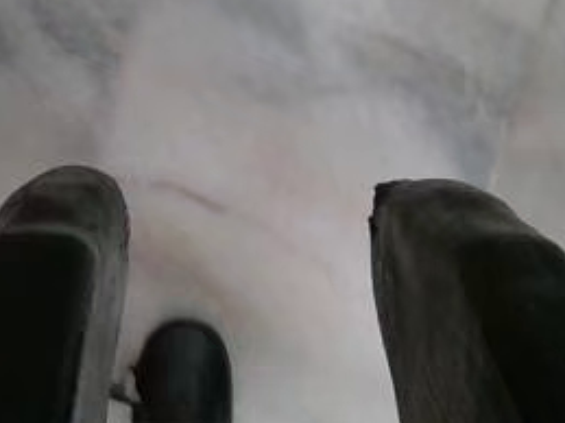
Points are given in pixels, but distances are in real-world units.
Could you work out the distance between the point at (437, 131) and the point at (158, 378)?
approx 274 mm

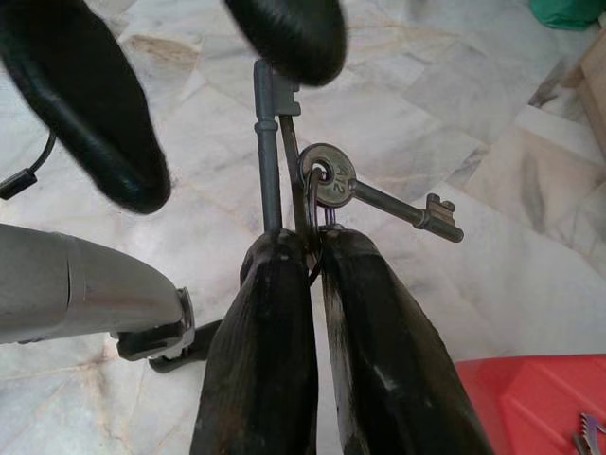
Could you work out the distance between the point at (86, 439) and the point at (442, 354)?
approx 917 mm

